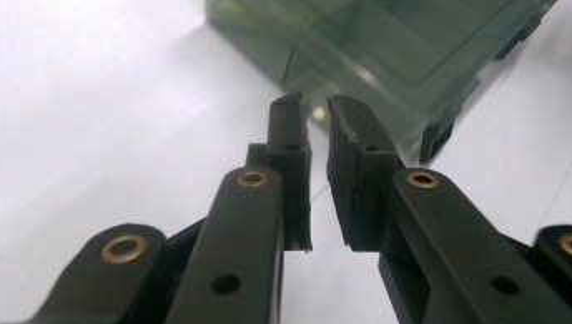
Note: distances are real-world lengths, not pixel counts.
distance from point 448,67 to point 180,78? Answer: Around 5.0 in.
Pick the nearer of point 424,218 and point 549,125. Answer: Point 424,218.
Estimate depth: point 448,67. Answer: Around 6.2 in.
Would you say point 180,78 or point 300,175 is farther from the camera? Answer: Point 180,78.
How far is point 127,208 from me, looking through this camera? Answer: Around 5.8 in.
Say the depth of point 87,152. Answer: Around 6.1 in.
